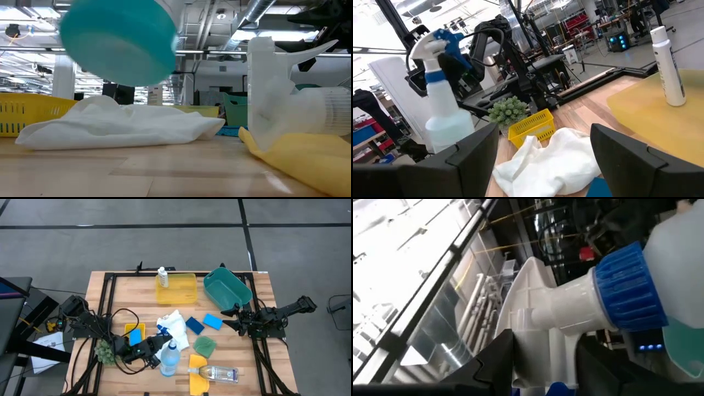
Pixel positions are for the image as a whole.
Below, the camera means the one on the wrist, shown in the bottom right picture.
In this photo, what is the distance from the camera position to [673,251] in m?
0.07

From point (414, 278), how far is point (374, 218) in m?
0.73

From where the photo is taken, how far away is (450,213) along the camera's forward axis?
3.46 meters

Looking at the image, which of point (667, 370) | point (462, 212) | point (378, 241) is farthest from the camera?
point (462, 212)

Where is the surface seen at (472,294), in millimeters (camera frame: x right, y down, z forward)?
(-997, -51, 3737)

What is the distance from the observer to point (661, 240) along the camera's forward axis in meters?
0.08

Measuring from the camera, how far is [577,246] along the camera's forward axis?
4664mm

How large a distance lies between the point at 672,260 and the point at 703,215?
17 millimetres

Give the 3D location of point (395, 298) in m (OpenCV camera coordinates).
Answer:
(-1.337, 0.010, 2.081)

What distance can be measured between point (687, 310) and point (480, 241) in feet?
14.80

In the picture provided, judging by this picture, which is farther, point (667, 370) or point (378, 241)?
point (667, 370)

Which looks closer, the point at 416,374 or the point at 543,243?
the point at 416,374

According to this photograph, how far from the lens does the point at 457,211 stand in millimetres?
3686

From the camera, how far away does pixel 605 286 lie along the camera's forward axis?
0.08 m

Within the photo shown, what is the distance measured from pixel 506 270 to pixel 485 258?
0.79 metres

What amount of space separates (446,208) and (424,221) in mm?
633

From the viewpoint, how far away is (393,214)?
238.7 cm

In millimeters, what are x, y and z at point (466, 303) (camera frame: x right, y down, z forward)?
(-1036, 93, 3508)

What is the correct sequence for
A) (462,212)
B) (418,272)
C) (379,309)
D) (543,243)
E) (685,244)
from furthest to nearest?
(543,243) → (462,212) → (418,272) → (379,309) → (685,244)

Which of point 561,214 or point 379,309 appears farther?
point 561,214

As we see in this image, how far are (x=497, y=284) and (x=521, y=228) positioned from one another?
130.9cm

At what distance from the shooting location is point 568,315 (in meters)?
0.09

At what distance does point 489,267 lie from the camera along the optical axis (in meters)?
4.56
